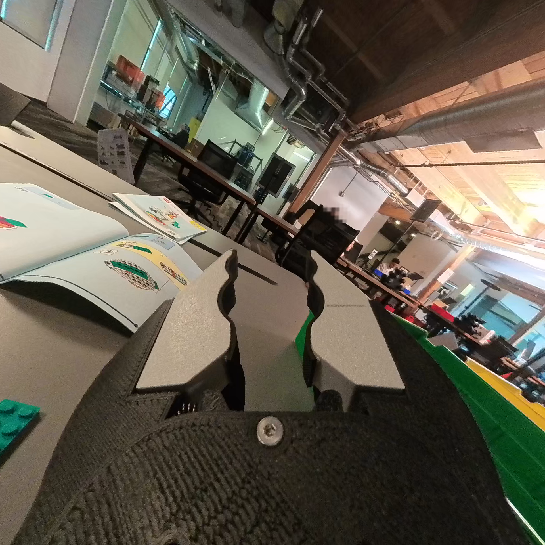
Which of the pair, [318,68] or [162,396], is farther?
[318,68]

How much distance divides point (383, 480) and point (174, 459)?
41 mm

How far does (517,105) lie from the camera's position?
2.024 m

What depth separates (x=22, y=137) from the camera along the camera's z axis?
40.1 centimetres

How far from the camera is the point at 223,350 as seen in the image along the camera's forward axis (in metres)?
0.072

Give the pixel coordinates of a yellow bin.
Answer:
[501, 386]

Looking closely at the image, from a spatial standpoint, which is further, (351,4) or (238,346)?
(351,4)

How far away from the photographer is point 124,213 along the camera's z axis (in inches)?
14.70

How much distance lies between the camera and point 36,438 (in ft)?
0.358

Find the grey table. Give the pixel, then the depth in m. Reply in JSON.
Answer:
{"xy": [59, 354], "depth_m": 0.145}

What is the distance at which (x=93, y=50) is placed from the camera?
3.630 m

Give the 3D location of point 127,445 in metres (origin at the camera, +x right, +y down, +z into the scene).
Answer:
(-0.030, 0.036, 0.048)

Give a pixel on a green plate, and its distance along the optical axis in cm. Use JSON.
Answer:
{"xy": [13, 421], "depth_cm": 10.6}

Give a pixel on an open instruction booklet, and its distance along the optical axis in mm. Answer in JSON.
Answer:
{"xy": [73, 250], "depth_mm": 226}

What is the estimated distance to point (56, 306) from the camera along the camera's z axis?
0.561 feet

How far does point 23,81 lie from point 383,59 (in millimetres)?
5244

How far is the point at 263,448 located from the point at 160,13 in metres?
7.454

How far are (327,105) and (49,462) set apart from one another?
591.5cm

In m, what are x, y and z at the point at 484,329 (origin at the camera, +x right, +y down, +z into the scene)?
(3.321, 0.902, 3.588)

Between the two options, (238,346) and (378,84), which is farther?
(378,84)

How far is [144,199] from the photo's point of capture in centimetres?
45.0
